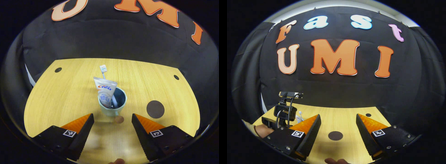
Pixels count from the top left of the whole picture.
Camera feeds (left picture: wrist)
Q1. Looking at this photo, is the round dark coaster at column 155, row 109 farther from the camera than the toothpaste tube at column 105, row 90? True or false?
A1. True.

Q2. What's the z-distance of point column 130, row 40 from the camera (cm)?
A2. 38.1 centimetres or so.

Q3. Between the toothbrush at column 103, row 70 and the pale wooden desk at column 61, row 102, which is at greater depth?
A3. That's the pale wooden desk.

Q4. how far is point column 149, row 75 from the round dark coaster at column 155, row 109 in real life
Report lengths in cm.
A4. They're about 24.7 centimetres apart.

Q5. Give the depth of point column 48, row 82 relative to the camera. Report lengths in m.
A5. 0.359 metres, roughly.

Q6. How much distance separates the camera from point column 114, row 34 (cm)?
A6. Depth: 35.7 centimetres.

